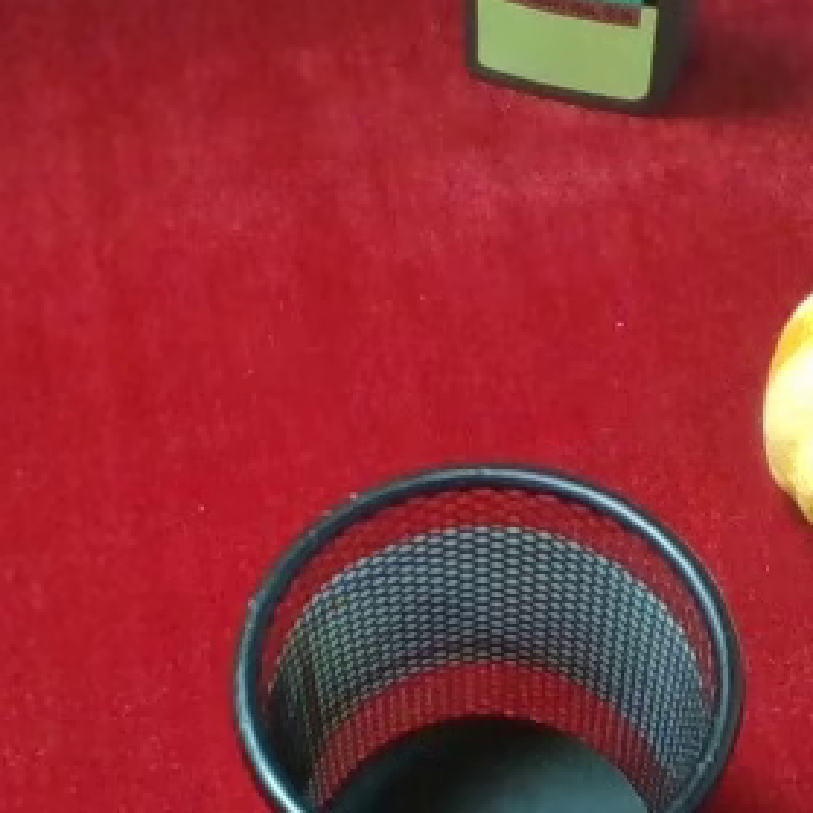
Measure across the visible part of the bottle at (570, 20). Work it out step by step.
Real span ≈ 6.4 cm
Opposite edges: (467, 20), (692, 20)
Span in the image = 692 − 467 = 225 px
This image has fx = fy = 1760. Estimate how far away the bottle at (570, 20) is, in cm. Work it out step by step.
Distance from the camera = focal length × real span / span in the image = 1760 × 6.4 / 225 = 50.1 cm
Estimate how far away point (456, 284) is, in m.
0.493
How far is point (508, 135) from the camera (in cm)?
52.3
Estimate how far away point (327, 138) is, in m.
0.526
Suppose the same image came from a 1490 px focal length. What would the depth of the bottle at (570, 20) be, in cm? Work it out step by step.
Distance from the camera = focal length × real span / span in the image = 1490 × 6.4 / 225 = 42.4 cm
